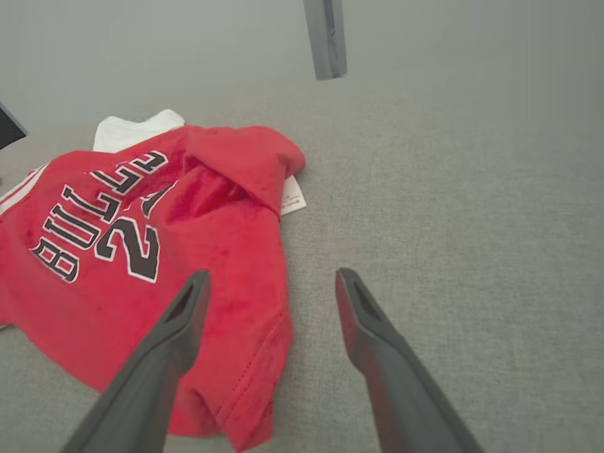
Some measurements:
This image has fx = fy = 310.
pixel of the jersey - 119,251
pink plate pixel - No pink plate in view.
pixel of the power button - Not in this picture.
